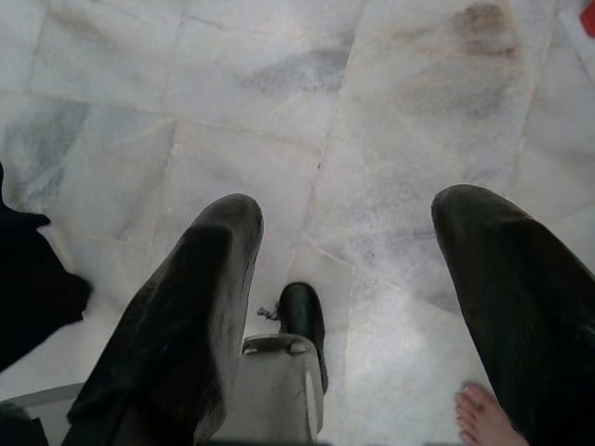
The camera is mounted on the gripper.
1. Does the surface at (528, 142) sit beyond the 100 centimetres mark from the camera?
No
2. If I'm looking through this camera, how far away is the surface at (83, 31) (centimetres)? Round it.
72 centimetres
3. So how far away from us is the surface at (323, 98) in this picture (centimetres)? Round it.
66 centimetres
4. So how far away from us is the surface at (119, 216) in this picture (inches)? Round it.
27 inches
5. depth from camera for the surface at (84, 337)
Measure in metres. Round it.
0.67 metres
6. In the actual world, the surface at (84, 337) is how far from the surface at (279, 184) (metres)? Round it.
0.45 metres
